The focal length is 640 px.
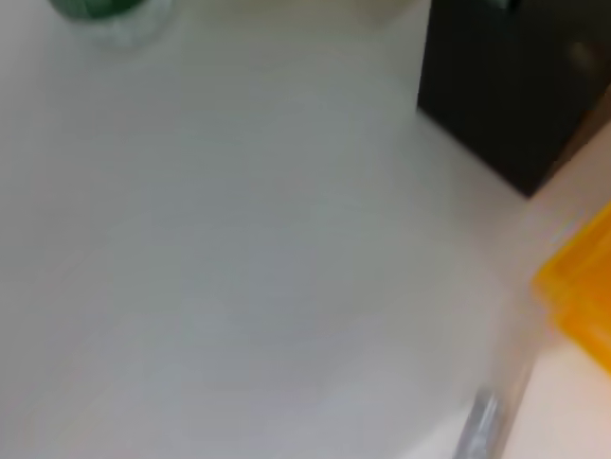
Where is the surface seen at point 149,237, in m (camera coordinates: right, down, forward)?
(-0.074, 0.004, 0.309)

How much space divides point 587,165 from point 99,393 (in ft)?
0.810

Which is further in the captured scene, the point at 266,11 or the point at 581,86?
the point at 266,11

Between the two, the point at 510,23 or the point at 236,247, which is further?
the point at 236,247

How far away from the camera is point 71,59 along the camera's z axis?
346 mm

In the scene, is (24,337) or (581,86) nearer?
(581,86)

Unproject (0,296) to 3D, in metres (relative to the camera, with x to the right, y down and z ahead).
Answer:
(-0.142, 0.031, 0.306)

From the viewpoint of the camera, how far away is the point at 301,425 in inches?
10.87

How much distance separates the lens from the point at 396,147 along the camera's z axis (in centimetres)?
31.3

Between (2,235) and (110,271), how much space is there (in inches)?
2.27

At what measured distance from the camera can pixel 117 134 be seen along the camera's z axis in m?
0.329

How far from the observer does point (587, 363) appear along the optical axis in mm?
274

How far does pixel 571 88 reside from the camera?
0.232 m

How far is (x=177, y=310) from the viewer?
0.296 meters

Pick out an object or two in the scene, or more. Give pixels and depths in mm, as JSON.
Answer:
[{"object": "pen holder", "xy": [528, 70], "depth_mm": 240}]

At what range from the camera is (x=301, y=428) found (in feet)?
0.905

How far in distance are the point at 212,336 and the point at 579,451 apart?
0.163 m

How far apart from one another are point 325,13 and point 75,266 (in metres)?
0.181
